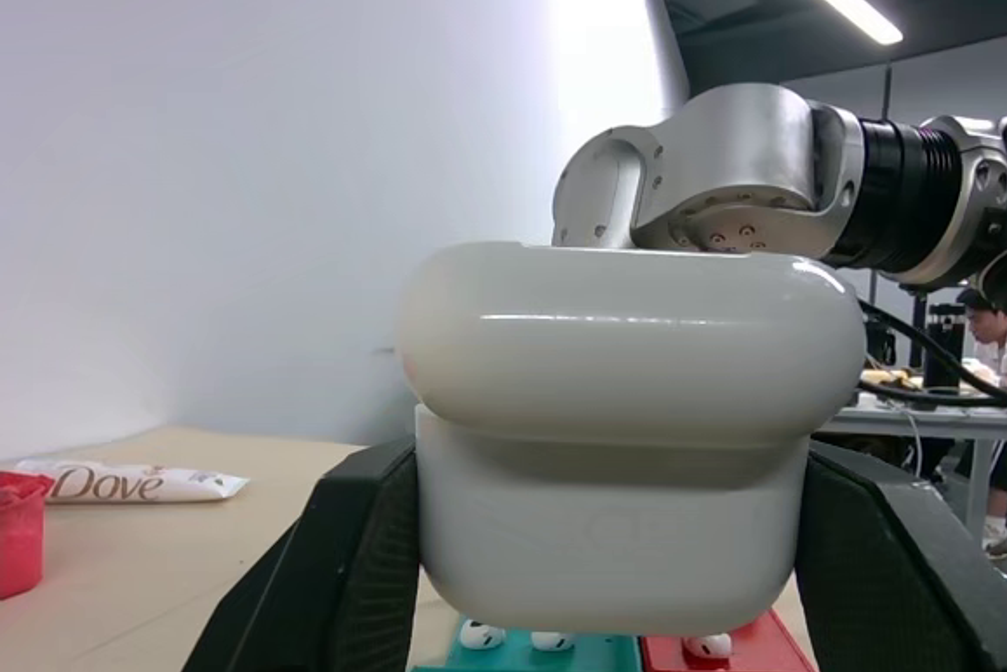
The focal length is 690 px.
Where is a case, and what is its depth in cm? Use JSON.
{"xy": [613, 434], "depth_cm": 7.8}
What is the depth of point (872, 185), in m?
0.245
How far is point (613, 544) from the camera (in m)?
0.086
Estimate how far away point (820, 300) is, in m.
0.075
